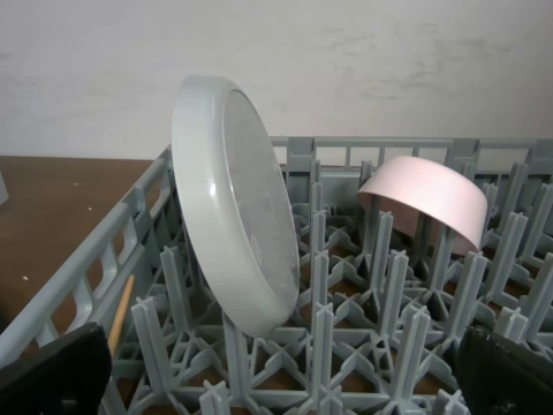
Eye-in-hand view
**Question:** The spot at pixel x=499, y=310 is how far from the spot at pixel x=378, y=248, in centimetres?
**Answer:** 12.2 cm

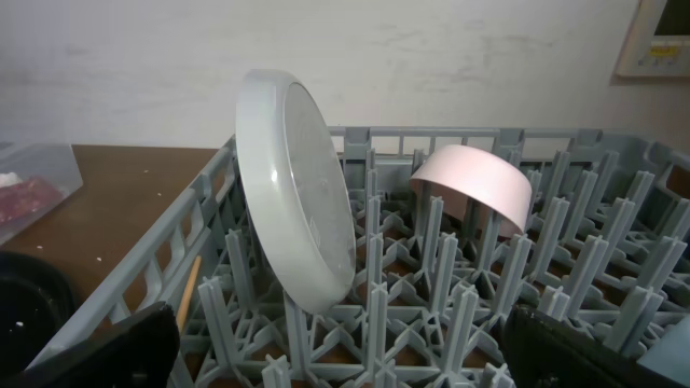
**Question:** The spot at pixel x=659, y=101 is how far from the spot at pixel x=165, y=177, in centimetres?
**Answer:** 77.8 cm

